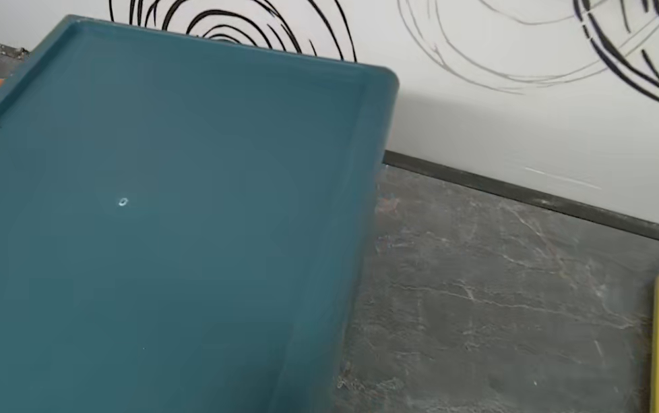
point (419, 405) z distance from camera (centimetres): 35.0
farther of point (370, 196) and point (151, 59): point (151, 59)
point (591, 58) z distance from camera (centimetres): 41.2
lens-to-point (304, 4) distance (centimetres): 45.6
